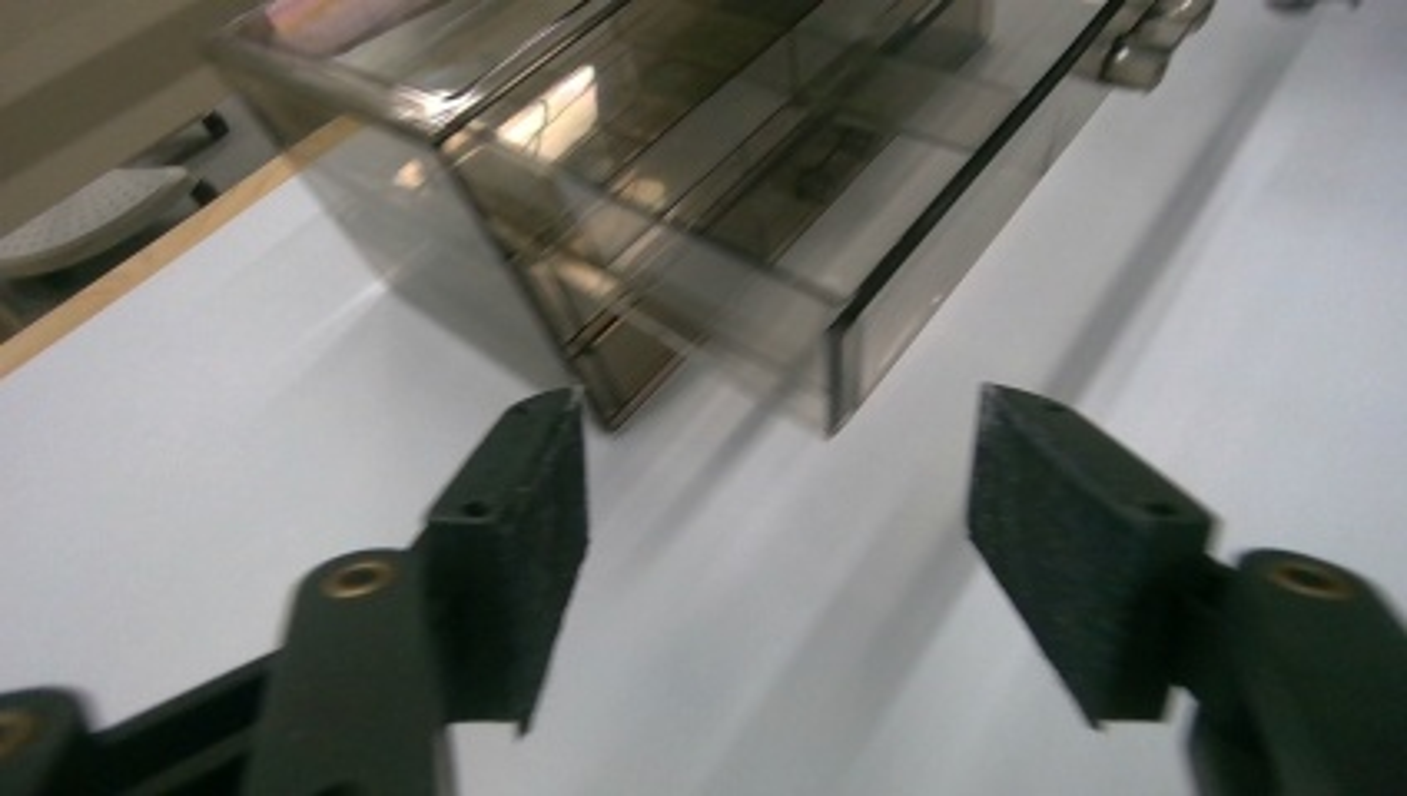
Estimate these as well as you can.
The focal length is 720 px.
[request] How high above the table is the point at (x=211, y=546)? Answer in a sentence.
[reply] Its height is 0.0 centimeters.
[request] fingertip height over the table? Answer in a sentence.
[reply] I'd estimate 7.7 centimeters.
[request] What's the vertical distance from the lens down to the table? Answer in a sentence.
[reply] It's 17.3 centimeters up.
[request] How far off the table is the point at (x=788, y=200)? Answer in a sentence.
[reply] It's 1.9 centimeters up.
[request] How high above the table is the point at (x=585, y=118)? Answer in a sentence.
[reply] It's 8.7 centimeters up.
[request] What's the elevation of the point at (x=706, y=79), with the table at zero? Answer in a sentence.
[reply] It's 7.4 centimeters up.
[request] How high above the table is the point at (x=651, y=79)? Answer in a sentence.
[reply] It's 8.4 centimeters up.
